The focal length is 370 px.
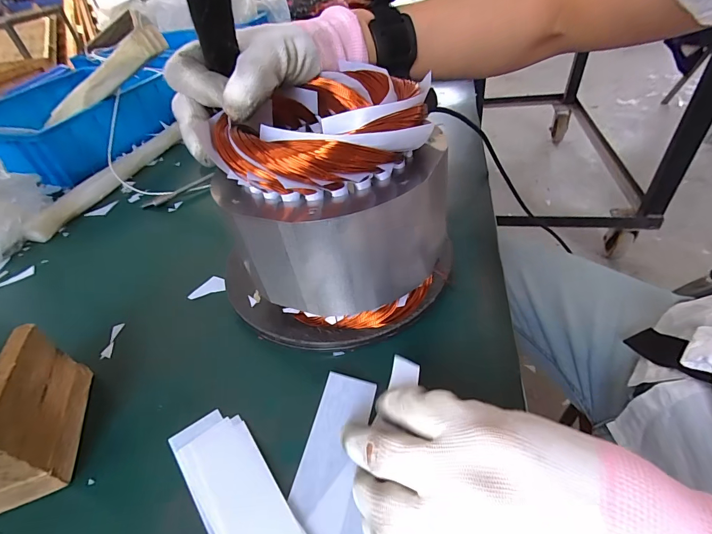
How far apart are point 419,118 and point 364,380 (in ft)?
0.54

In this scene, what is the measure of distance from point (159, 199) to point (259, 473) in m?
0.36

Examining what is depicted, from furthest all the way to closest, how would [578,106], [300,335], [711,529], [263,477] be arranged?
[578,106] → [300,335] → [263,477] → [711,529]

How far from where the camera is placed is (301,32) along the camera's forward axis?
0.775ft

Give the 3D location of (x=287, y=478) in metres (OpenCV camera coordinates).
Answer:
(-0.039, 0.119, 0.206)

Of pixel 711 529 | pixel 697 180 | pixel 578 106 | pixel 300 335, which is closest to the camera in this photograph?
pixel 711 529

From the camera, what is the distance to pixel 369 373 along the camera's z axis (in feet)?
0.82

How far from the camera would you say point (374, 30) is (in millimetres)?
279

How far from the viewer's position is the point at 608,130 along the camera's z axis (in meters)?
2.13

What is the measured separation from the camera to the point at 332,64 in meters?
0.26

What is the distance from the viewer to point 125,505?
0.21 meters

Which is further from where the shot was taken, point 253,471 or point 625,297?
point 625,297

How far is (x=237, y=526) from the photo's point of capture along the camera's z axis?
0.19 metres

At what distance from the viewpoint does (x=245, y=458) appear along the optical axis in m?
0.21

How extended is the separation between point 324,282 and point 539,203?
5.705 feet

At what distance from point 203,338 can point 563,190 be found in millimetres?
1807

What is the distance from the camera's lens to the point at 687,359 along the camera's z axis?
281mm

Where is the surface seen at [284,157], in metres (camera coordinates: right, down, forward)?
(-0.036, -0.054, 0.181)

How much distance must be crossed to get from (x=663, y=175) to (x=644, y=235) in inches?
13.49

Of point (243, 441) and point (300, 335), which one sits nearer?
point (243, 441)

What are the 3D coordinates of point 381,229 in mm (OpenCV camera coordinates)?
(13, -20, 196)

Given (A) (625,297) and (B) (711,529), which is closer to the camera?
(B) (711,529)

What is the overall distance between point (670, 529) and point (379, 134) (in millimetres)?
189
